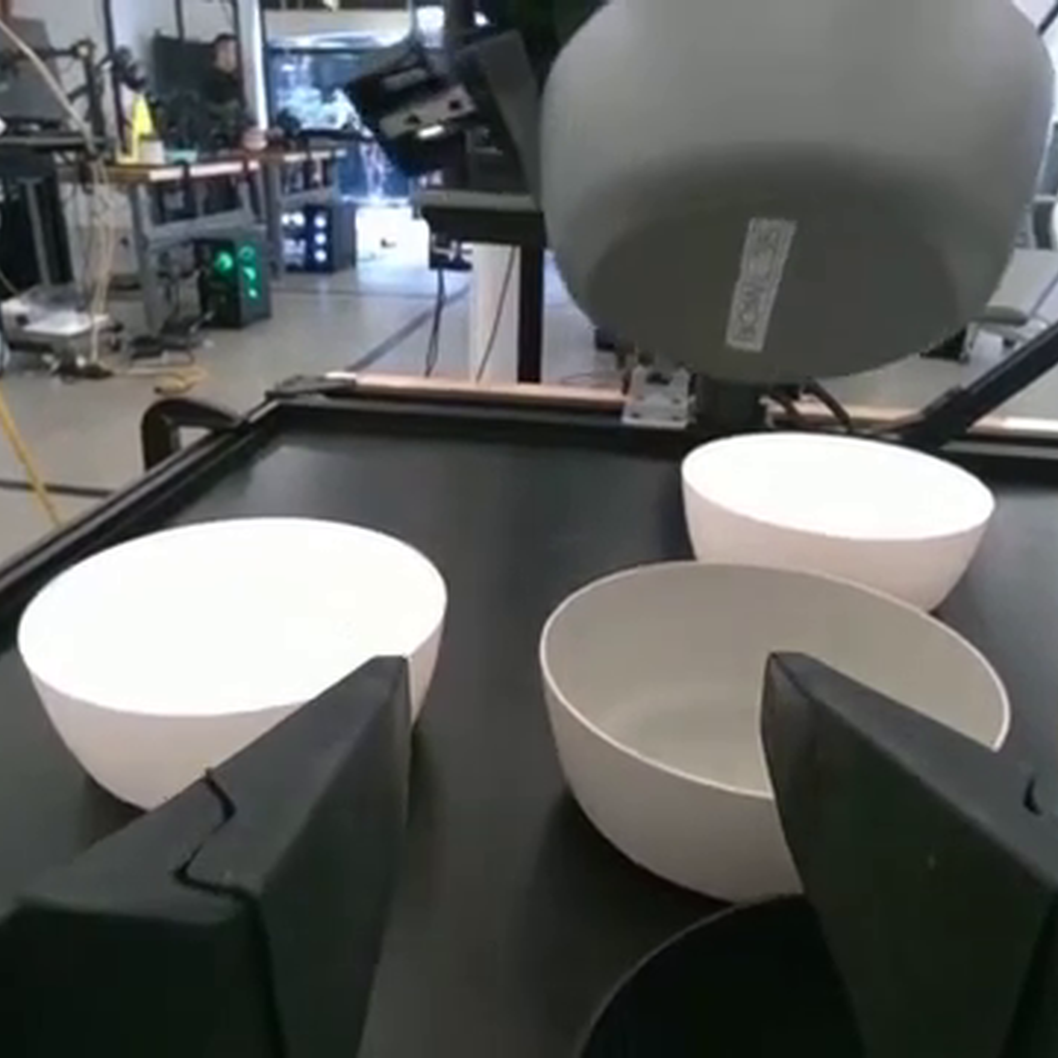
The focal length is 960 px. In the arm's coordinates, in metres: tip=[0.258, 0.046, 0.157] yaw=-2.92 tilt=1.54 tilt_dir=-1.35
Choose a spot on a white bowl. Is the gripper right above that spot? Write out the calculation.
White bowl: at (198, 630)
Where the gripper would land: below the picture
Gap right in the picture ≈ -0.146 m
Gap up in the picture ≈ 0.286 m
Picture right, in the arm's axes = (cos(yaw), sin(yaw)) = (cos(-2.92), sin(-2.92)) = (-0.976, -0.220)
Picture up, in the arm's axes = (-sin(yaw), cos(yaw)) = (0.220, -0.976)
Move = gap right × picture right + gap up × picture up = -0.146 × (-0.976, -0.220) + 0.286 × (0.220, -0.976) = (0.205, -0.247) m
Target = tip + move = (0.258, 0.046) + (0.205, -0.247) = (0.463, -0.201) m
Length of the move = √(0.205² + (-0.247)²) = 0.321 m
Lined up (within 0.02 m)? 0.321 ≥ 0.02, so no
